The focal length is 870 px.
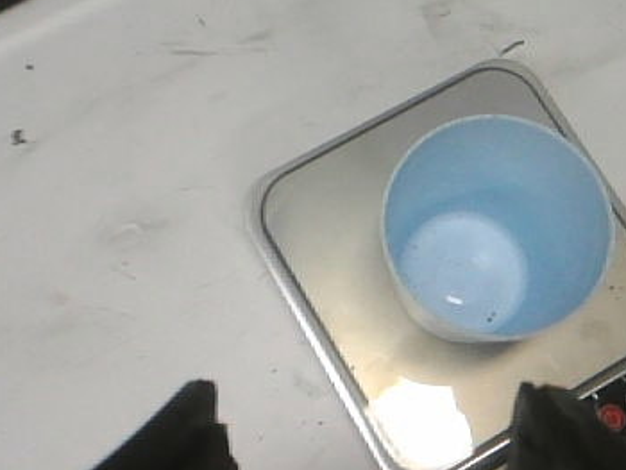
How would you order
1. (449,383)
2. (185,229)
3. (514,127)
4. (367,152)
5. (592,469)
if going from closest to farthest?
1. (592,469)
2. (514,127)
3. (449,383)
4. (367,152)
5. (185,229)

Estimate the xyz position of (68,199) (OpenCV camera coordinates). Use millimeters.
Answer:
(-110, -16, 407)

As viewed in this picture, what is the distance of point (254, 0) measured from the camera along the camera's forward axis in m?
0.430

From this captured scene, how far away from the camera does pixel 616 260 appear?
0.354 m

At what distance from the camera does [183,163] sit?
410 mm

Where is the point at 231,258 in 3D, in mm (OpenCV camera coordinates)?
(-36, 10, 397)

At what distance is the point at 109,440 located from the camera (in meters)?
0.378

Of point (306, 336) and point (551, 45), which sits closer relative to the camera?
point (306, 336)

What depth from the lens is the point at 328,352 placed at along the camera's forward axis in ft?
1.155

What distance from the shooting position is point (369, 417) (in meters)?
0.345

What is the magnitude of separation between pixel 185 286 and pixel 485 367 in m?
0.138

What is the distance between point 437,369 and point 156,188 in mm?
155

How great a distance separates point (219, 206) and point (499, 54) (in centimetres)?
15.2

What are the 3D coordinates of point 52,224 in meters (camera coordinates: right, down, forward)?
(-0.116, -0.005, 0.404)

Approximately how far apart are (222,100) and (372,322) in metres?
0.136

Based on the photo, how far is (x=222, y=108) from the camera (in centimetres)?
41.6

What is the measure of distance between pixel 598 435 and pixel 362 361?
0.820 feet

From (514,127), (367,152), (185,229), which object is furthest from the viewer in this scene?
(185,229)

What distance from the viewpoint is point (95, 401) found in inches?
15.06

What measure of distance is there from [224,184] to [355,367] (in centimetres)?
11.2

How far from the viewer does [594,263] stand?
0.276m

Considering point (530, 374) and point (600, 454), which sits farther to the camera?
point (530, 374)

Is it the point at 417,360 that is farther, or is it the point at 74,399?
the point at 74,399
